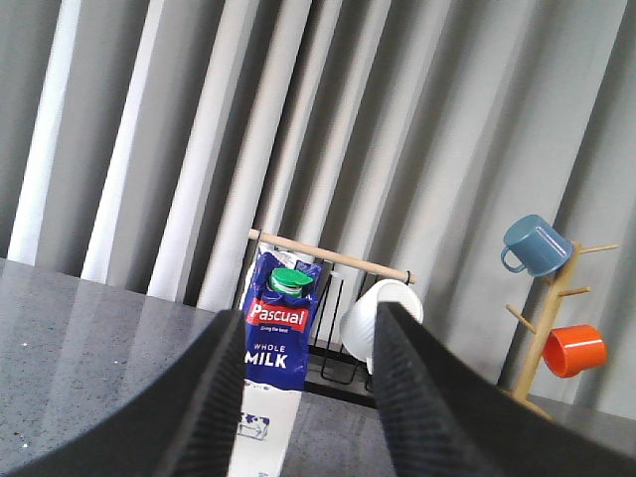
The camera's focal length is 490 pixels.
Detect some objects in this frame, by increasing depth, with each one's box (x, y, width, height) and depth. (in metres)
1. white mug: [340, 279, 83, 95], 0.640 m
2. black wire dish rack: [249, 230, 165, 177], 0.705 m
3. blue mug: [501, 215, 72, 62], 0.736 m
4. orange mug: [543, 324, 64, 54], 0.741 m
5. wooden mug tree: [506, 241, 112, 177], 0.753 m

